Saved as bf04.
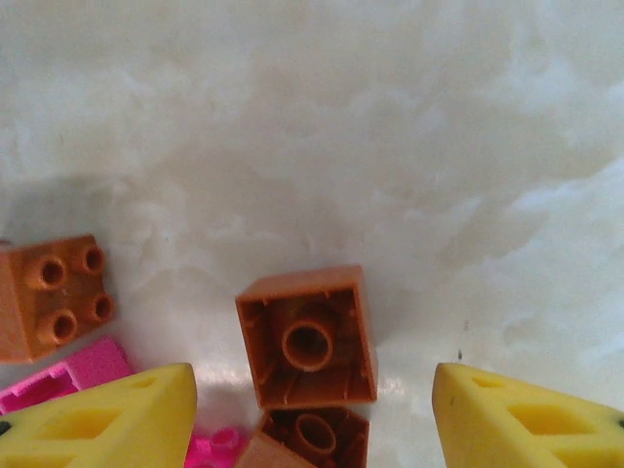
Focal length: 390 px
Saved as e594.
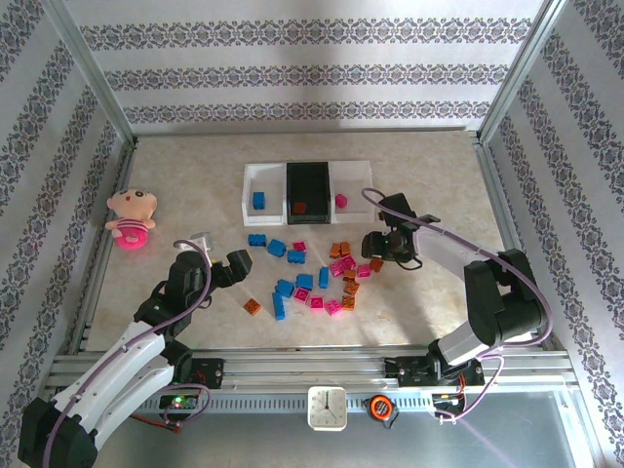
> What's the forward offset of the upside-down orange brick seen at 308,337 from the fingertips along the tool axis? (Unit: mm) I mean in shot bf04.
19 mm
